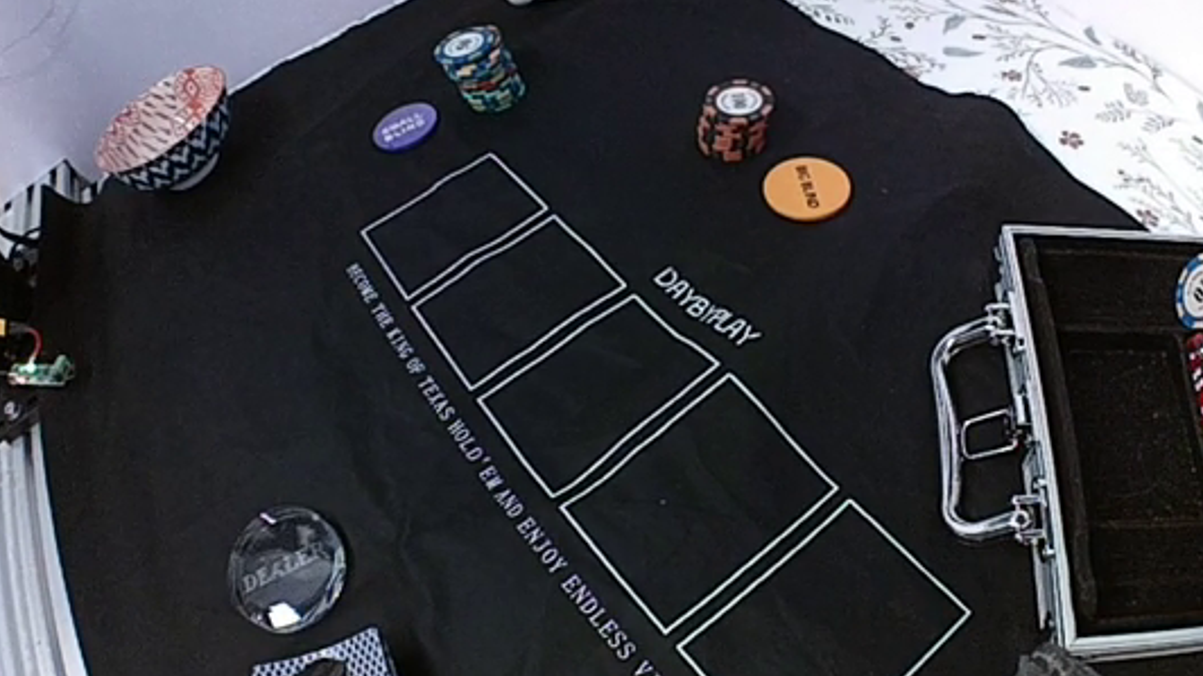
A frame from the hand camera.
width of the orange disc at pixel (803, 191)?
Maybe 4.9 cm.

The purple disc at pixel (403, 125) and the orange disc at pixel (803, 191): which is further from the camera?
The purple disc, I'd say.

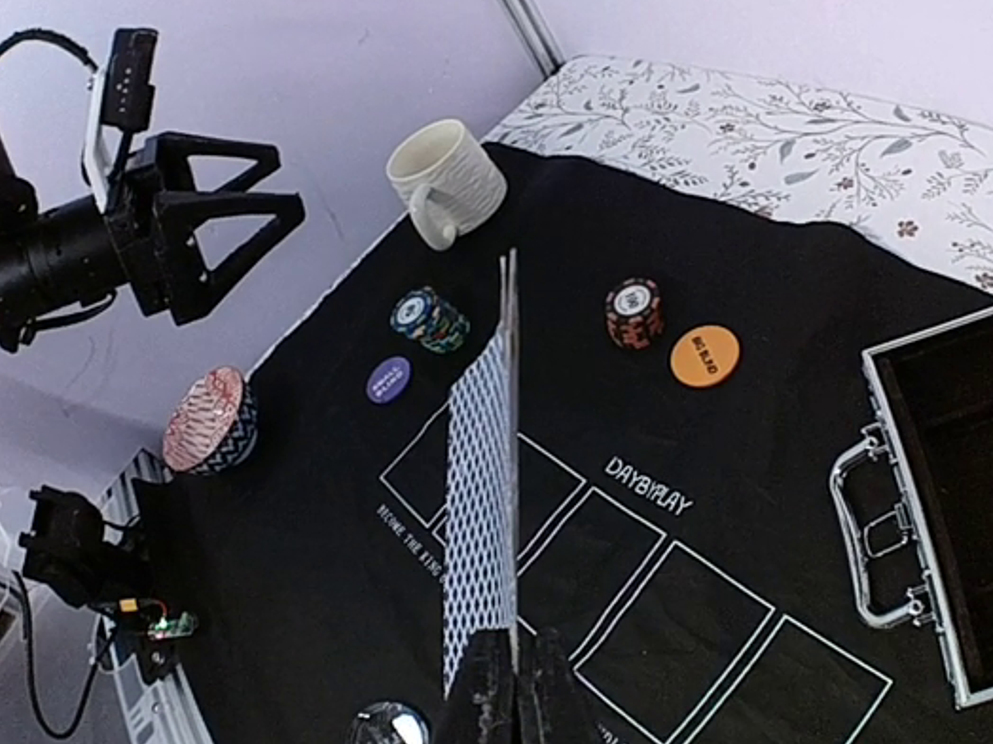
The cream mug at pixel (442, 175) and the orange disc at pixel (704, 360): which is further from the camera?
The cream mug, I'd say.

